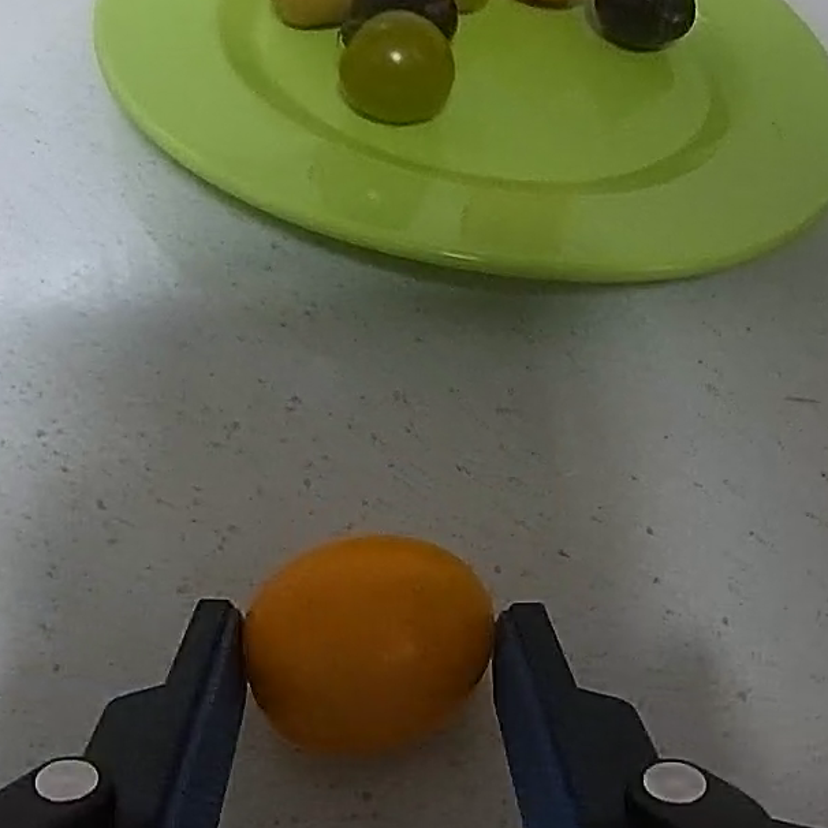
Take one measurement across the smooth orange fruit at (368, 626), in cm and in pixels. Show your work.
Actual size ≈ 3.1 cm
Endpoints: (368, 536), (368, 753)
Size in the image = 753 − 536 = 217 px
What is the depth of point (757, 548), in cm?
15.0
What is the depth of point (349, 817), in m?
0.12
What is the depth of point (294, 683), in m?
0.11
